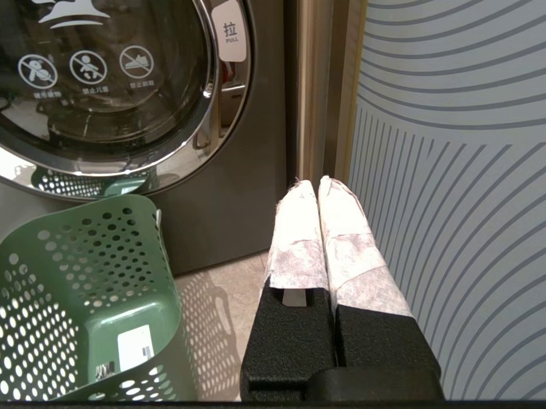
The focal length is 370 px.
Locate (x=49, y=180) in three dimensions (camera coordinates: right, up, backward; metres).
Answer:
(-0.413, 0.045, -0.688)

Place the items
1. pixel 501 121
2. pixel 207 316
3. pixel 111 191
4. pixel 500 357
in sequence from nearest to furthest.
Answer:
pixel 501 121
pixel 500 357
pixel 111 191
pixel 207 316

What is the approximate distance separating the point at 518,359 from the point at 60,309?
0.822 m

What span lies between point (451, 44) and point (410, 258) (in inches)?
7.36

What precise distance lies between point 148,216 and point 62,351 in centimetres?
31.9

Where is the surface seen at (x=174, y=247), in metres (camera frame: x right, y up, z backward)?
(-0.238, -0.103, -0.892)

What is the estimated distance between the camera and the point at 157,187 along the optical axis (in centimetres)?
75.6

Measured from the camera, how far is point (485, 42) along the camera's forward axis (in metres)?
0.203

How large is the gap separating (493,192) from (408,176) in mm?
88

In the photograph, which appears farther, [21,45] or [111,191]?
[111,191]

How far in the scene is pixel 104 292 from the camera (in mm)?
852

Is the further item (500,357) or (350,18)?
(350,18)

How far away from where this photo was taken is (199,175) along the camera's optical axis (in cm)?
77.9

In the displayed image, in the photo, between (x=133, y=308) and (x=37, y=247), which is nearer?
(x=37, y=247)

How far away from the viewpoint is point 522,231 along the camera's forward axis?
0.690ft

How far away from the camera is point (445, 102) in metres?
0.243

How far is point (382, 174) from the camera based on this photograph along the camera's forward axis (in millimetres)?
351

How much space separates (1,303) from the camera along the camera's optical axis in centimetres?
61.1

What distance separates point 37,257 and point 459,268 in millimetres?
746

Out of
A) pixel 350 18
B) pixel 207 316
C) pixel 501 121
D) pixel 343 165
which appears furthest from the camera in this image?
pixel 207 316

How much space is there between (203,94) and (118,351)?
1.923 ft

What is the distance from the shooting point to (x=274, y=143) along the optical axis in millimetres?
806

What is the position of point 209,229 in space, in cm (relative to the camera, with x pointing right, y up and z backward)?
(-15.4, -6.0, -88.7)
